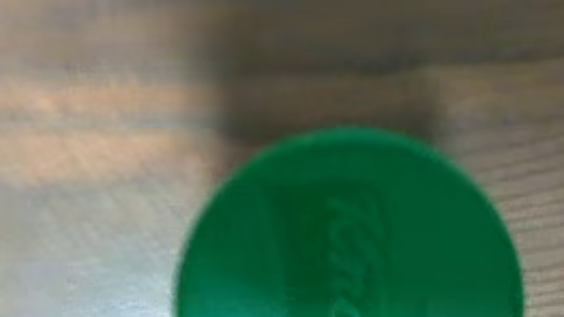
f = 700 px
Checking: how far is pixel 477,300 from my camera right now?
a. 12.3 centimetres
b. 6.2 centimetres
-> a. 12.3 centimetres
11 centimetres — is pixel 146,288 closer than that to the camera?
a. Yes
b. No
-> b. No
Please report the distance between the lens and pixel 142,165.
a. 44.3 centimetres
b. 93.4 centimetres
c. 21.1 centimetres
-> c. 21.1 centimetres
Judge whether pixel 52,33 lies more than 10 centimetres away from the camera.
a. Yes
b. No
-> a. Yes
